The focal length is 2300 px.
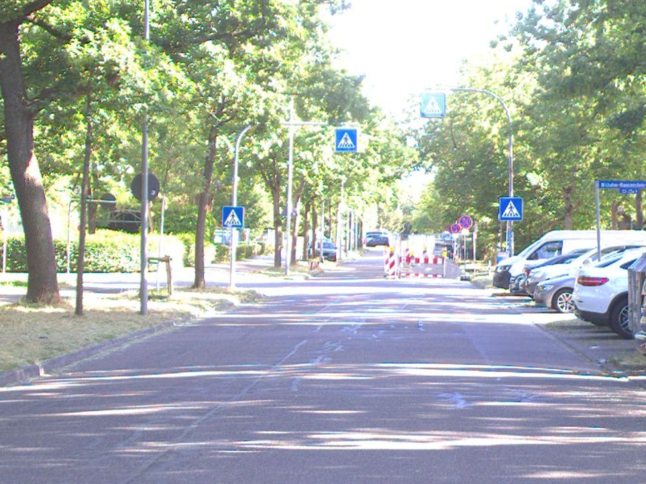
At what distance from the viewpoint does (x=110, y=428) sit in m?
19.3

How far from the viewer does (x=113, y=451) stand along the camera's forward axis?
56.4 ft

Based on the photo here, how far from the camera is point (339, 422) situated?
19.7m

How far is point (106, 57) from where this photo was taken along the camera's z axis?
45519 millimetres

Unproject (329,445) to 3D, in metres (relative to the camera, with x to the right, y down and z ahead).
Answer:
(0.05, 1.54, 17.55)

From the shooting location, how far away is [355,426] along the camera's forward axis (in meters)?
19.1

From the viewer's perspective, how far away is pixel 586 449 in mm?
17257

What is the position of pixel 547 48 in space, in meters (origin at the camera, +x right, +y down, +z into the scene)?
(6.98, -5.99, 71.49)

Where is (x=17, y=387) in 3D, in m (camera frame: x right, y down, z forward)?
(-3.54, 1.68, 26.86)

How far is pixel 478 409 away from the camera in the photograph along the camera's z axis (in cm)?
2129

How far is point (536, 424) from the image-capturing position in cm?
1958

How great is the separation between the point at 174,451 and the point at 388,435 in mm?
2057

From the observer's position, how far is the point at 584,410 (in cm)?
2142
